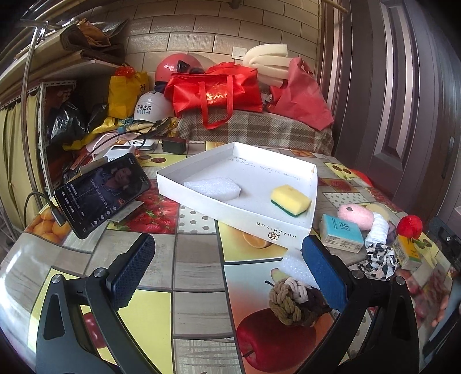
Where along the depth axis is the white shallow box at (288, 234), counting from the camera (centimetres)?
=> 20.7 cm
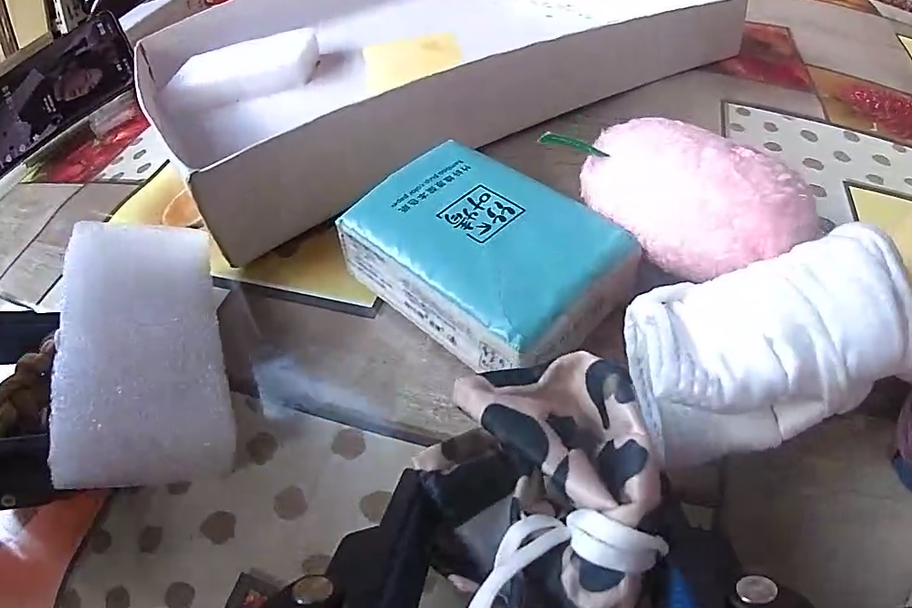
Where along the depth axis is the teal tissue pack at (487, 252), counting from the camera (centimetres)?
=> 14.1 cm
